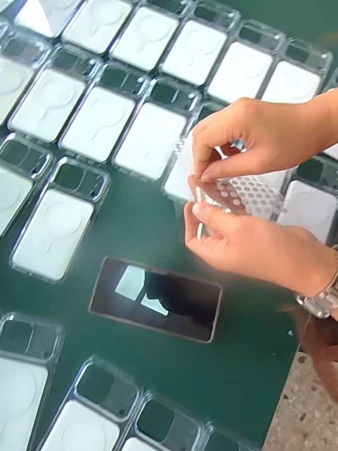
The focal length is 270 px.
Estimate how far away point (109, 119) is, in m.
0.405
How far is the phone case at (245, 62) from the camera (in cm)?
43.9
